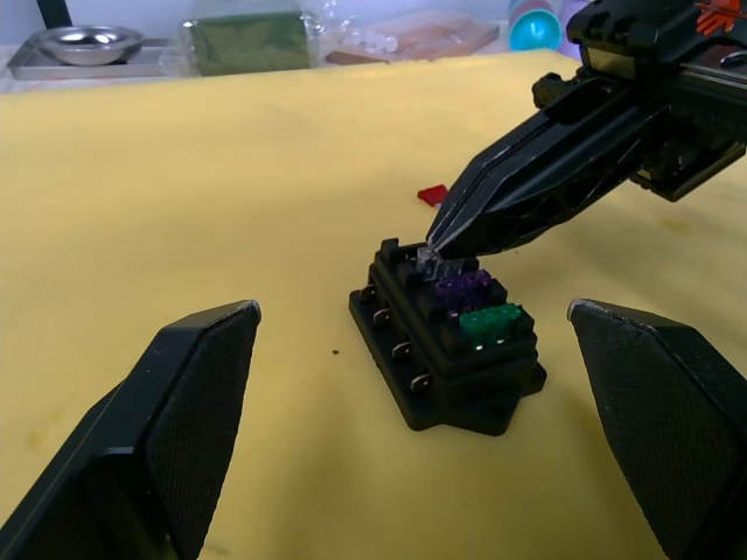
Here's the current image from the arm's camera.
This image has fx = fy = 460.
the depth move for the red fuse located at (433, 194) to reach the pale grey fuse located at (426, 252), relative to the camera, is closer
The position of the green fuse located at (489, 320), relative to the purple fuse located at (462, 286) in the camera's left/right, up/down and forward/back directions, is 0.6 cm right, 1.0 cm down and 1.2 cm back.
Sliding the red fuse located at (433, 194) over to the purple fuse located at (462, 286) would move it in the image in this vertical direction: down.
